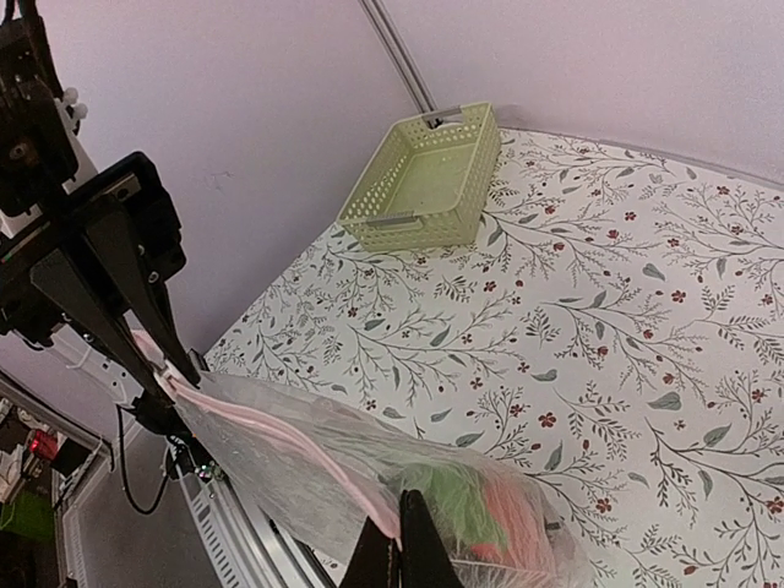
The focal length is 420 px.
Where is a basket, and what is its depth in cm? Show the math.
Position in the image: (418, 196)
Opposite edges: (357, 184), (492, 171)
Size in the image = √((492 - 357)² + (184 - 171)²) = 136 px
Real size ≈ 22.6 cm
Distance = focal length × real size / size in the image = 420 × 22.6 / 136 = 69.8 cm
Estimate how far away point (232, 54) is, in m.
0.616
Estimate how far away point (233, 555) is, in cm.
43.2
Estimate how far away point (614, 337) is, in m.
0.398
